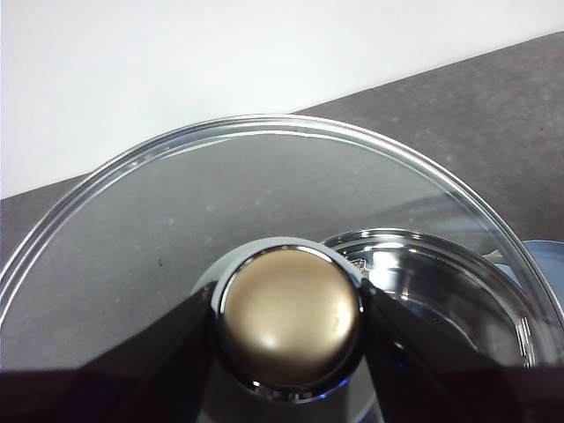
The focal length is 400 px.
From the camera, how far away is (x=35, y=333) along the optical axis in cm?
52.7

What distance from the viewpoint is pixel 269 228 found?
0.603m

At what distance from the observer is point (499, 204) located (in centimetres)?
59.1

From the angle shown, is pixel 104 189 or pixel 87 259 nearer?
pixel 104 189

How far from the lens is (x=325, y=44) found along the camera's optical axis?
0.755 metres

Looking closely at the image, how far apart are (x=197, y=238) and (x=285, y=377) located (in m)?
0.536

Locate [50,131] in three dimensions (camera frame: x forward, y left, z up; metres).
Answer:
(0.688, 0.407, 0.137)

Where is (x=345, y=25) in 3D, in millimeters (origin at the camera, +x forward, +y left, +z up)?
(742, -104, 345)

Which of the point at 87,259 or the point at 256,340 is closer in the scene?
the point at 256,340

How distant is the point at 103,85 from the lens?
66.9cm

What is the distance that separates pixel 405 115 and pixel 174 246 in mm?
504

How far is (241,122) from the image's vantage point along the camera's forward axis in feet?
0.586

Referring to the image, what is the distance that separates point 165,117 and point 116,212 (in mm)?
196

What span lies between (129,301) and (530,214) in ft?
1.885

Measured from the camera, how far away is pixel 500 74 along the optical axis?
85.5cm

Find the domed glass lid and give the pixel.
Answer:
(177, 229)

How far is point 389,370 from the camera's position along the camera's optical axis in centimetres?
9.8

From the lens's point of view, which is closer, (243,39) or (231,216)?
(231,216)
